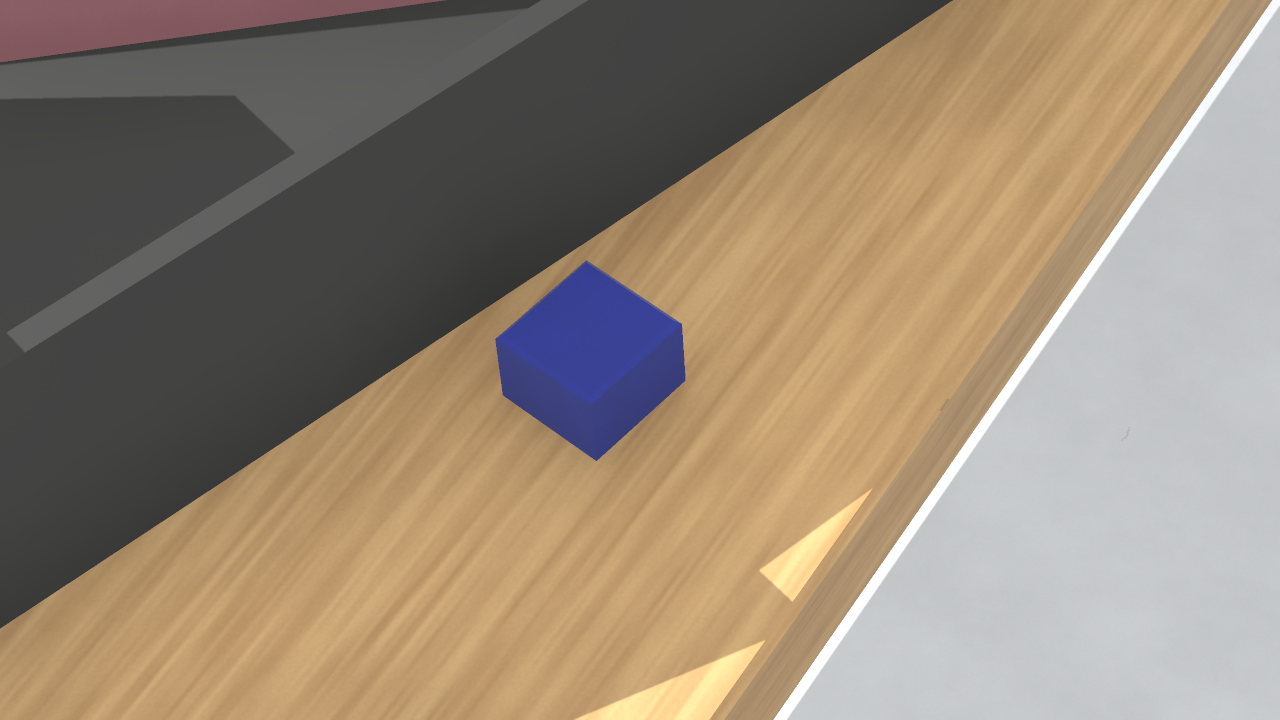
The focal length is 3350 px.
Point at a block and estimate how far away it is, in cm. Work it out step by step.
Pixel: (591, 359)
Opposite edges: (530, 414), (651, 304)
Size in pixels = √((651 − 530)² + (414 − 304)²) = 164 px
True size ≈ 3.7 cm
Distance from the camera = focal length × true size / size in pixels = 3350 × 3.7 / 164 = 75.6 cm
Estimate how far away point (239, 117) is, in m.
0.81
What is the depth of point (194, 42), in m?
0.82
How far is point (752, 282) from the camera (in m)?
0.77
